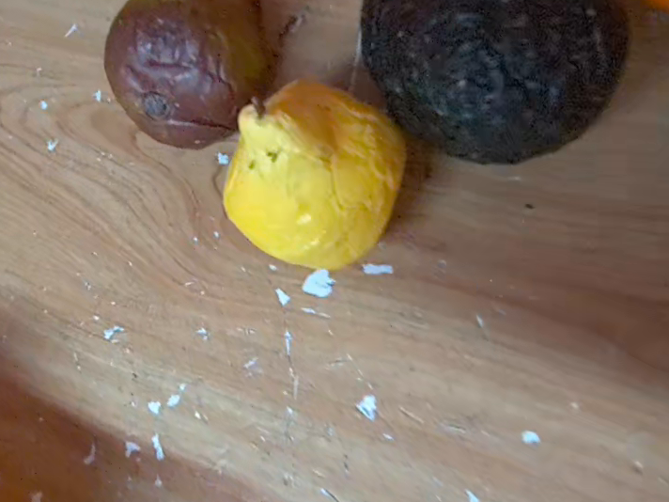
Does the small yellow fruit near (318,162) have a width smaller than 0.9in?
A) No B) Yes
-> A)
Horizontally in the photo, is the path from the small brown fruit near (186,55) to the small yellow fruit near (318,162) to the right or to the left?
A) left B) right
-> B)
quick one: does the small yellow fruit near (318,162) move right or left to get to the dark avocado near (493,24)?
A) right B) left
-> A)
